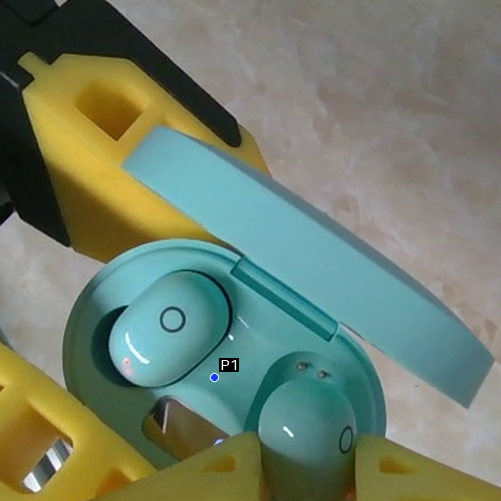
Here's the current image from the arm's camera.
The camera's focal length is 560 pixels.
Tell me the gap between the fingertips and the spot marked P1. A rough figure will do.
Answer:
Approximately 2 cm.
